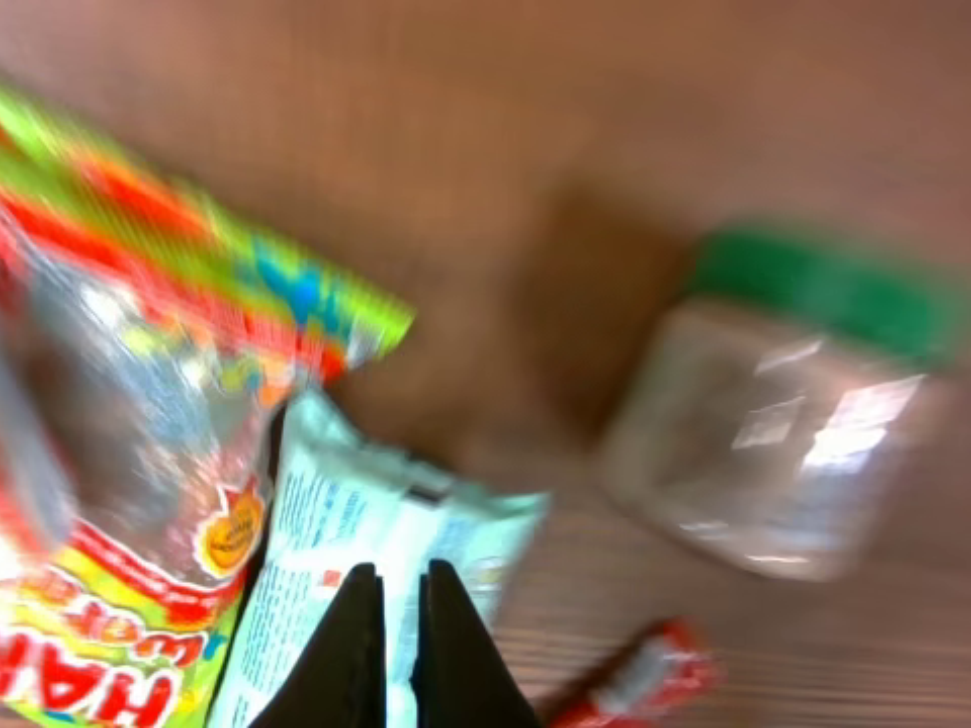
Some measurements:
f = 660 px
The gripper must shift which way to line up with the green-lidded jar seen at <771, 417>, left or right?
a: left
b: right
Answer: b
What's the distance from my viewpoint to the green-lidded jar seen at <771, 417>?
a: 30.3 centimeters
b: 8.2 centimeters
c: 15.7 centimeters
d: 58.4 centimeters
Answer: c
Sideways move to line up with the green lid seen at <897, 322>, please.
a: 17.4 centimeters right
b: 17.4 centimeters left
Answer: a
From where this photo was taken, how far away is the green lid seen at <897, 322>?
a: 4.2 centimeters
b: 13.0 centimeters
c: 23.0 centimeters
d: 7.4 centimeters
Answer: c
